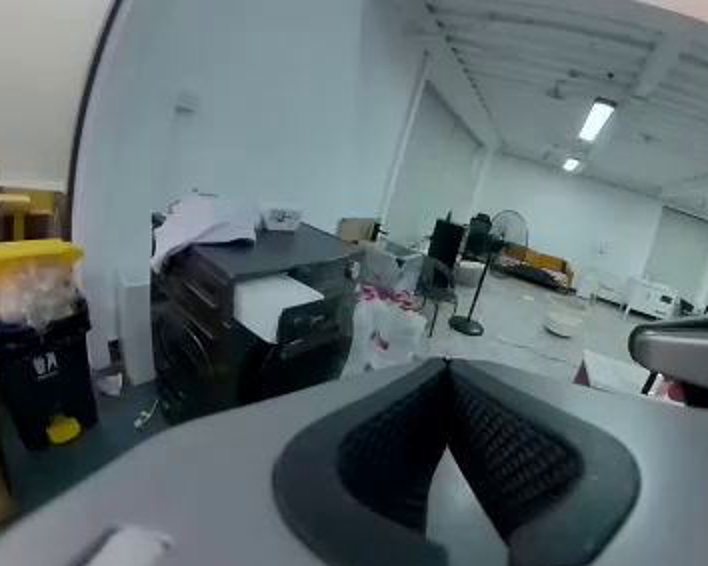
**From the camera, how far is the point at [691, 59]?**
That's 781 millimetres.

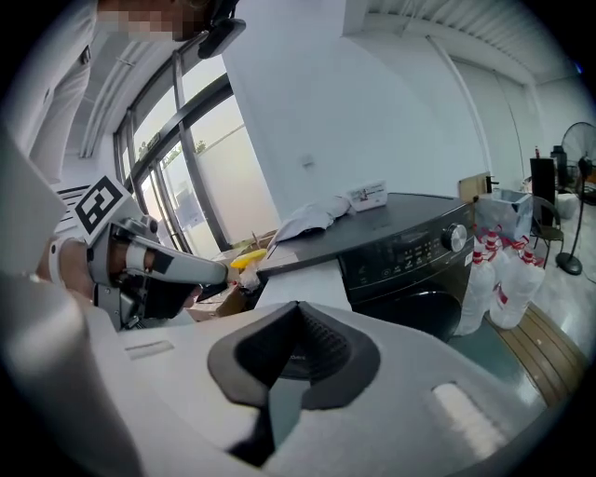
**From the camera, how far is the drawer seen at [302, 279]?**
That's 289 millimetres.

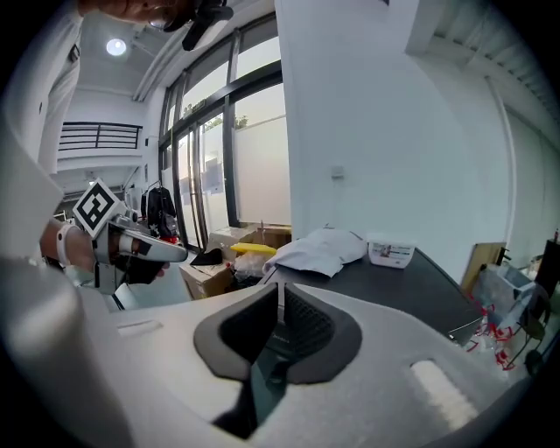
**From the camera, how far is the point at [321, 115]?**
That's 802 millimetres.

